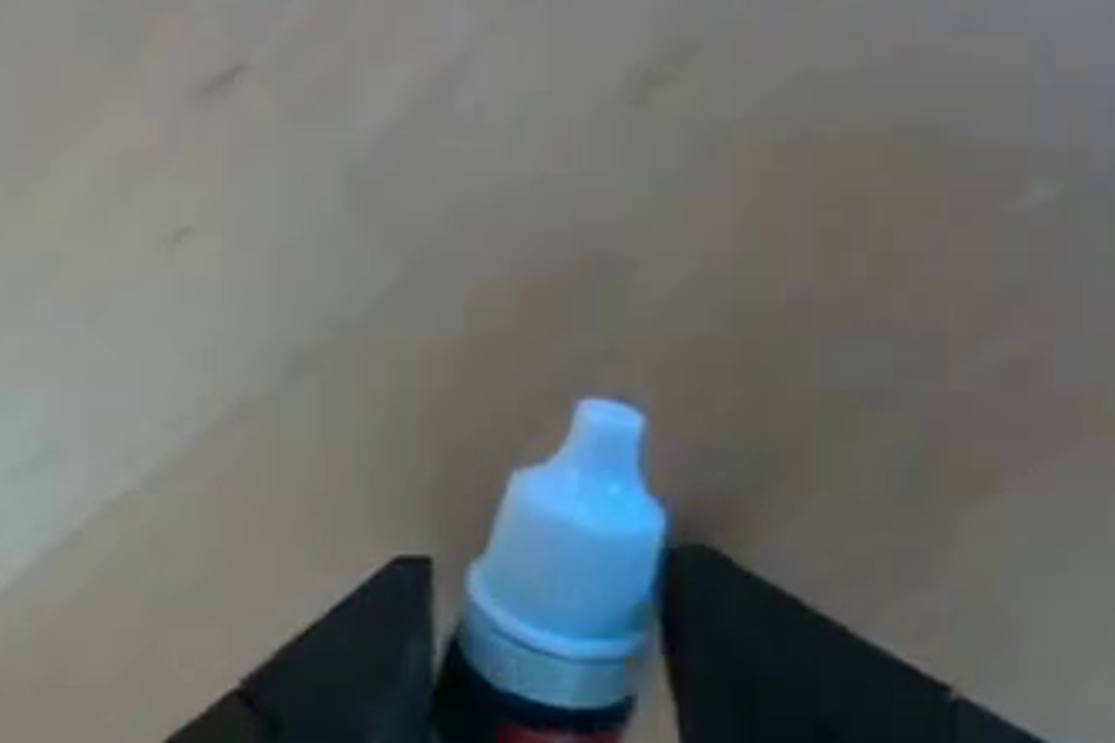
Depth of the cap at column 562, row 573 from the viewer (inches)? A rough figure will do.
4 in
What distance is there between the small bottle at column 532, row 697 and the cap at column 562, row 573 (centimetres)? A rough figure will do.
1 cm
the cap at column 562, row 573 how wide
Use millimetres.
15 mm
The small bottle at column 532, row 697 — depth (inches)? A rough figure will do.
4 in
